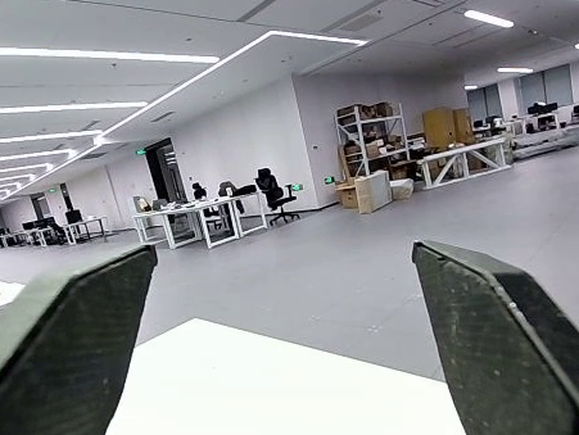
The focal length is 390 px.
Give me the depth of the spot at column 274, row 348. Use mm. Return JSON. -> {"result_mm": 662}
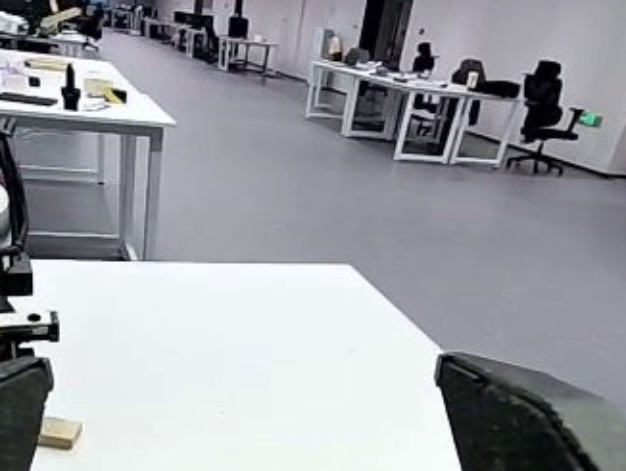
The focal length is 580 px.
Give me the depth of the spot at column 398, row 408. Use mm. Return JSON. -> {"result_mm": 571}
